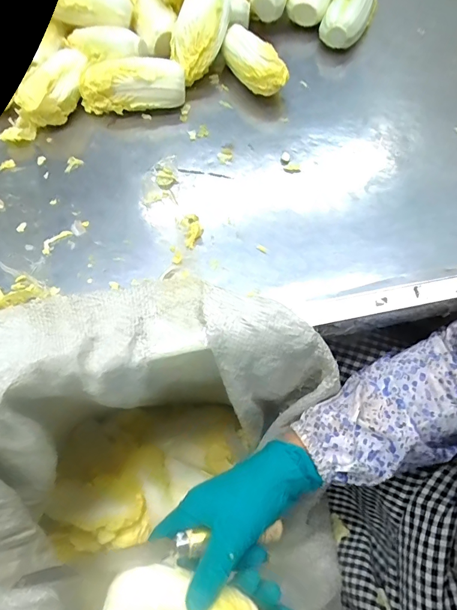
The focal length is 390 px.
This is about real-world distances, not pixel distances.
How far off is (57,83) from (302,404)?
42.4cm

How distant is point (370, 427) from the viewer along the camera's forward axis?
334 millimetres

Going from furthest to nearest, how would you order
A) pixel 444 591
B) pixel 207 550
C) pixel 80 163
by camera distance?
1. pixel 80 163
2. pixel 444 591
3. pixel 207 550

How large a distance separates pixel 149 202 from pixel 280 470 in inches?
11.11

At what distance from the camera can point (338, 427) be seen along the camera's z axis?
1.089ft

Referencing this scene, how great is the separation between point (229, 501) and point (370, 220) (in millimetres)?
295

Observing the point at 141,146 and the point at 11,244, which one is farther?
the point at 141,146

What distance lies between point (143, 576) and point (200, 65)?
504 millimetres

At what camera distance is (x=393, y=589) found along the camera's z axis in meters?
0.40

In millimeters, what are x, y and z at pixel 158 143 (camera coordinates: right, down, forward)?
(-78, -179, 434)

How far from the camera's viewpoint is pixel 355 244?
14.98 inches

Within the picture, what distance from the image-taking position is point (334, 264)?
37.1 cm

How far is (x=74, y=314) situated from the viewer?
1.024 feet

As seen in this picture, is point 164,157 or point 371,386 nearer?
point 371,386

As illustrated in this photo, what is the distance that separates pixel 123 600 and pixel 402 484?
27.7cm

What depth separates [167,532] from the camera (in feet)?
1.08

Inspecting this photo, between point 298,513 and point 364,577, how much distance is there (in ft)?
0.35

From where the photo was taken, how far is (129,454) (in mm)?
580

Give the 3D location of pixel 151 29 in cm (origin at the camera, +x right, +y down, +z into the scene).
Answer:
(-9.2, -32.9, 46.5)

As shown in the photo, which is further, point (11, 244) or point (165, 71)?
point (165, 71)

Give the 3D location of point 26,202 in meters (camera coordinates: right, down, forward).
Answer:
(-0.212, -0.107, 0.408)

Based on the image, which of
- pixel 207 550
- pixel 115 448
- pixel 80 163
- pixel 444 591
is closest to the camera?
pixel 207 550

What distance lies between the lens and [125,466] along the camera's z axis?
1.884 ft
